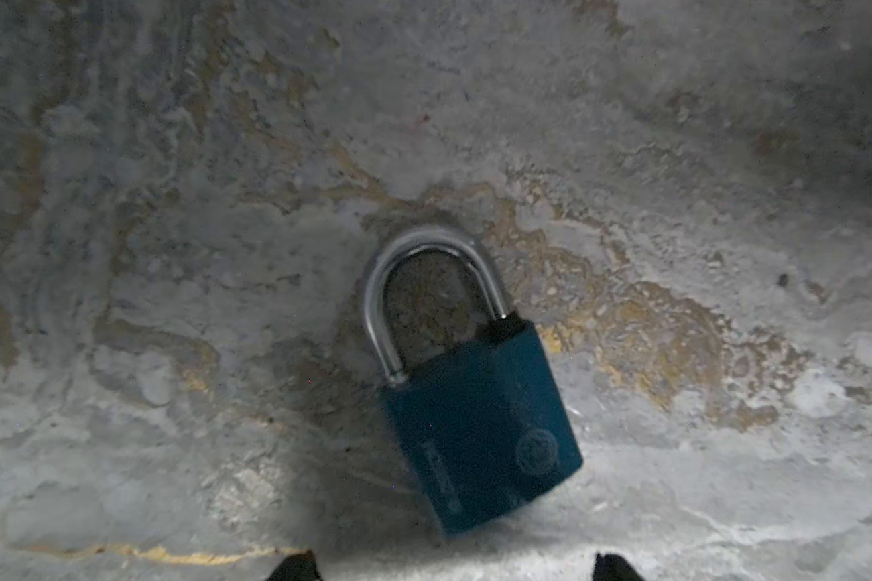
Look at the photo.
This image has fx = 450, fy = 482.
Prompt: So how far is the blue padlock at (474, 409) from the silver steel shackle at (433, 236)? Answer in a sentence.
Response: The blue padlock at (474, 409) and the silver steel shackle at (433, 236) sit about 1.5 inches from each other.

Prompt: Am I right that the blue padlock is wider than 2 inches?
Response: No.

Prompt: What distance separates the blue padlock from the camera? Answer in a sentence.
Response: Seen from the camera, the blue padlock lies at a depth of 3.8 inches.

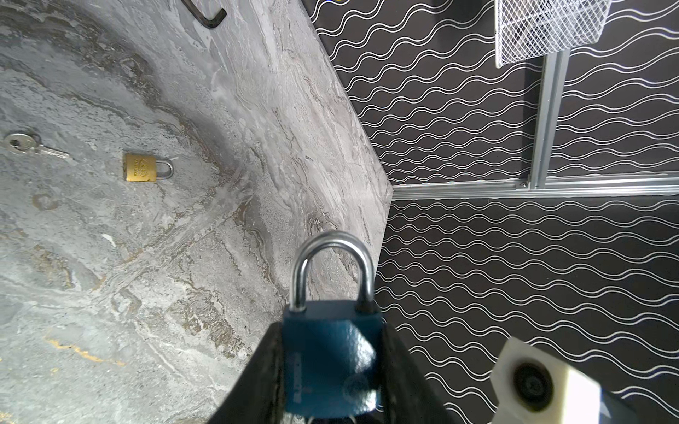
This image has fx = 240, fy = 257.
Prompt: So how far is the blue padlock at (331, 330) from the small brass padlock at (140, 164)? Answer in a sentence.
Response: The blue padlock at (331, 330) and the small brass padlock at (140, 164) sit about 9.9 inches from each other.

Prompt: What distance separates the blue padlock at (331, 330) from the camera? Answer in a sentence.
Response: Seen from the camera, the blue padlock at (331, 330) lies at a depth of 3.3 inches.

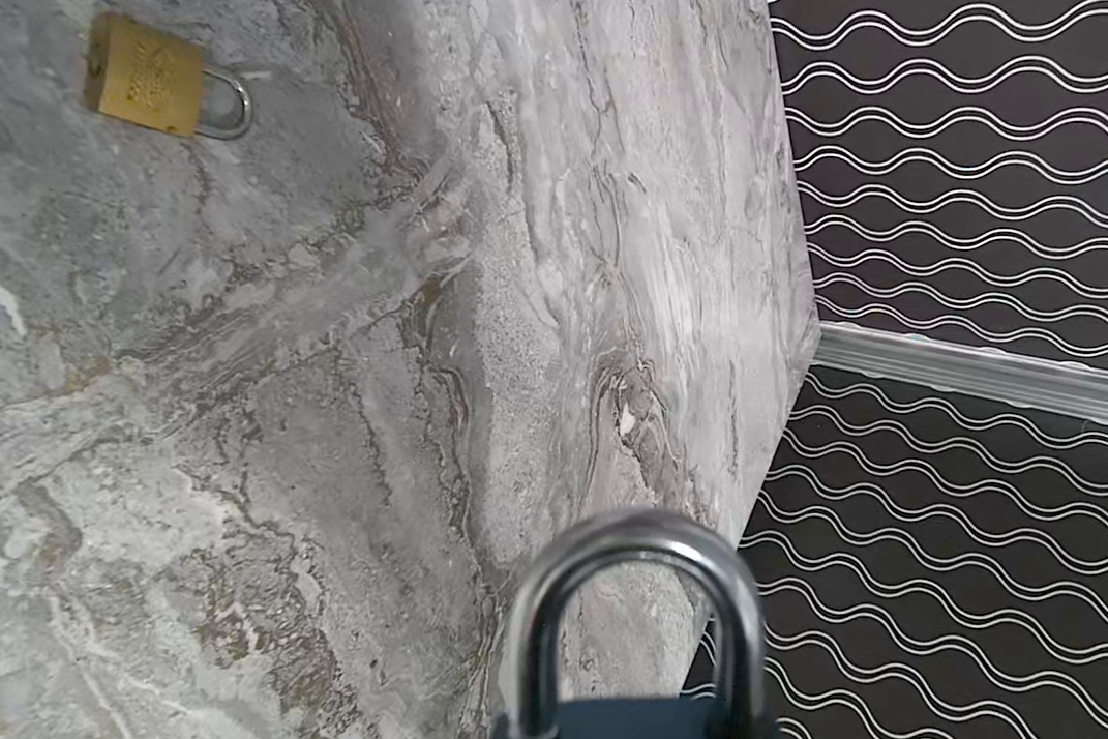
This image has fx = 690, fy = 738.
Prompt: So how far is the silver steel shackle at (648, 535) from the small brass padlock at (144, 69)? Answer in a sentence.
Response: The silver steel shackle at (648, 535) and the small brass padlock at (144, 69) sit about 7.8 inches from each other.

Prompt: What distance separates the small brass padlock at (144, 69) from the camera? Answer in a sentence.
Response: Seen from the camera, the small brass padlock at (144, 69) lies at a depth of 7.4 inches.

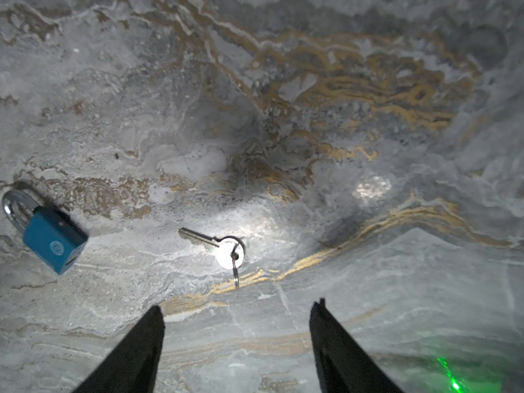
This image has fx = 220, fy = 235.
Prompt: What distance separates the blue metal padlock from the camera? Answer in a sentence.
Response: Seen from the camera, the blue metal padlock lies at a depth of 5.9 inches.

